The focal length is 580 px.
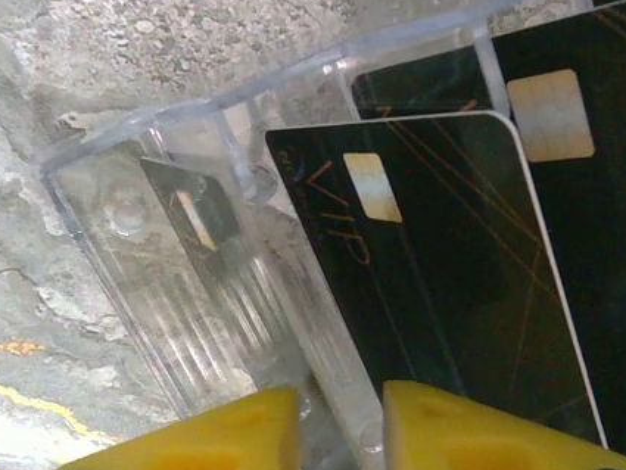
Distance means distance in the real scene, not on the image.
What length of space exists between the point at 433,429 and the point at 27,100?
9.4 centimetres

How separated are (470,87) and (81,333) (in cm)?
9.6

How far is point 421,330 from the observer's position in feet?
0.29

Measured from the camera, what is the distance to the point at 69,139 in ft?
0.38

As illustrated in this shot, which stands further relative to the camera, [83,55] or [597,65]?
[83,55]

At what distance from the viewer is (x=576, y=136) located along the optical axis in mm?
65

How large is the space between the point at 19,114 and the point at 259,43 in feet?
0.16

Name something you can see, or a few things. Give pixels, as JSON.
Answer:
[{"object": "clear plastic box", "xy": [158, 267]}]

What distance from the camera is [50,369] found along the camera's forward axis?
0.409 ft

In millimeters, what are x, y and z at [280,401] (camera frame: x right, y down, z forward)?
(-5, 24, 86)

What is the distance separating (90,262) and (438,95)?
0.08 m

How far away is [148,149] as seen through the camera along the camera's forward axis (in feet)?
0.39

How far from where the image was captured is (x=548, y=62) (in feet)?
0.21

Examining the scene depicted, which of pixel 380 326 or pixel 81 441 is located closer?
pixel 380 326

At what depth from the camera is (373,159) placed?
0.257ft

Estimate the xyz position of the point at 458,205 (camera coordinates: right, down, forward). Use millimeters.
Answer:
(19, -4, 73)

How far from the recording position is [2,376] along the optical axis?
0.12m

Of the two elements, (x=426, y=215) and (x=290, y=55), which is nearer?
(x=426, y=215)
